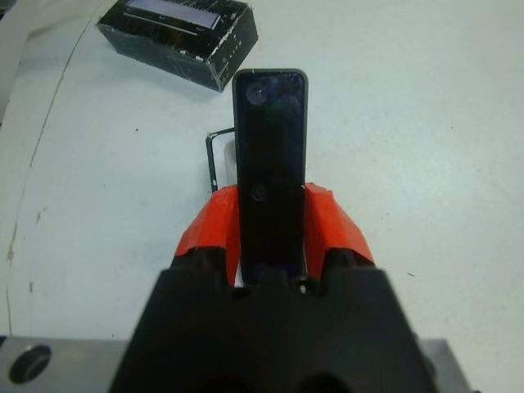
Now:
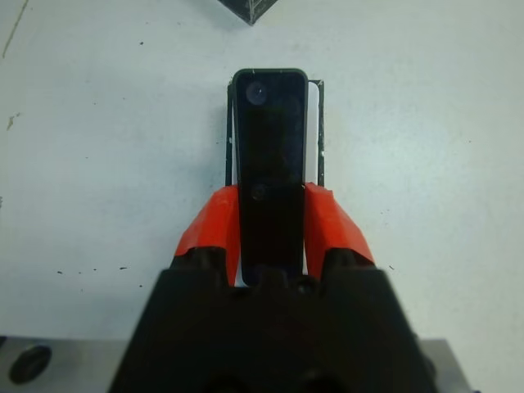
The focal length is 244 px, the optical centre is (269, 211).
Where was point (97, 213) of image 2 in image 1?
[111, 280]
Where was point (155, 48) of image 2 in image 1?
[148, 131]
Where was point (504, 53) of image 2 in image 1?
[459, 43]
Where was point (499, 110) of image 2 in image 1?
[472, 93]
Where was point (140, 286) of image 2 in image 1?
hidden
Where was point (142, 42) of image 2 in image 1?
[137, 129]
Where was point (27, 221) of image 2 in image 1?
[53, 300]
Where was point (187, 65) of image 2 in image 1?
[174, 136]
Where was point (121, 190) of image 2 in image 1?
[130, 254]
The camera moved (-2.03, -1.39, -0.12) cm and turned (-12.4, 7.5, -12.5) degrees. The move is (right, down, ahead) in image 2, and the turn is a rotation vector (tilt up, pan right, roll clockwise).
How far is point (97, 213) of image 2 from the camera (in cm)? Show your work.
Match in image 1: (111, 280)
Lens distortion: small
Without the rotation = (111, 280) rotated by (12.4, -7.5, 12.5) degrees = (59, 188)
Parallax in x = 59 - 97 = -38 px
Pixels from centre = 59 - 269 = -210 px
Depth = (focal length * move right - pixels from centre * move ahead) / parallax = (244 * (-2.03) - (-210) * (-0.12)) / (-38) = (-495.32 - 25.2) / (-38) = -520.52 / (-38) = 13.7 cm
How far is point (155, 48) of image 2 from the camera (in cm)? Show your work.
Match in image 1: (148, 131)
Lens distortion: small
Without the rotation = (148, 131) rotated by (12.4, -7.5, 12.5) degrees = (119, 23)
Parallax in x = 119 - 155 = -36 px
Pixels from centre = 119 - 269 = -150 px
Depth = (focal length * move right - pixels from centre * move ahead) / parallax = (244 * (-2.03) - (-150) * (-0.12)) / (-36) = (-495.32 - 18) / (-36) = -513.32 / (-36) = 14.3 cm
